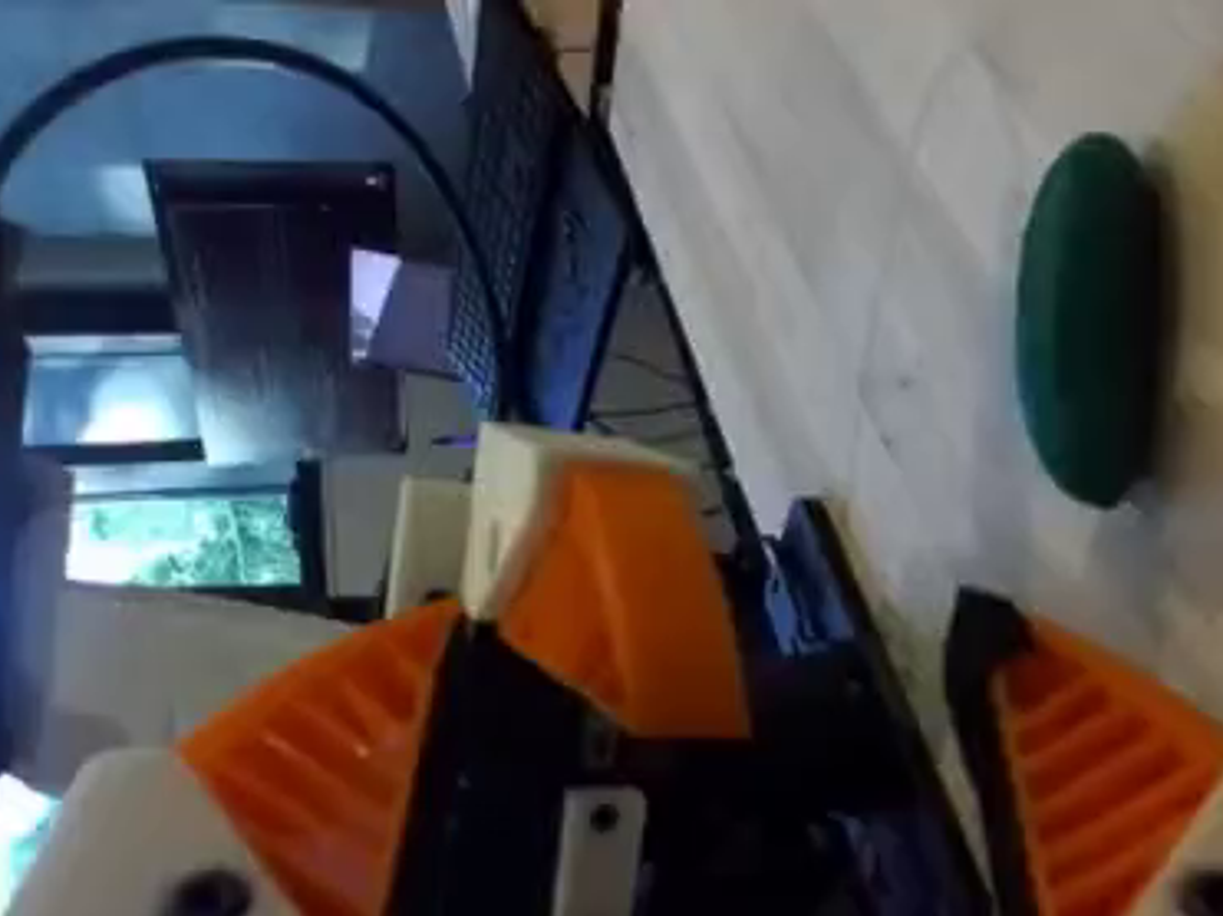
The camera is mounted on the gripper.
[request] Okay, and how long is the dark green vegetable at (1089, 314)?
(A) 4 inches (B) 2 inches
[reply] (A) 4 inches
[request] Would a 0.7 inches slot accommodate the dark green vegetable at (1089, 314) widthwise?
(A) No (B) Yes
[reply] (A) No
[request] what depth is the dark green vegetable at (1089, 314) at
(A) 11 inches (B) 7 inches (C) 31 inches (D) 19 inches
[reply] (A) 11 inches
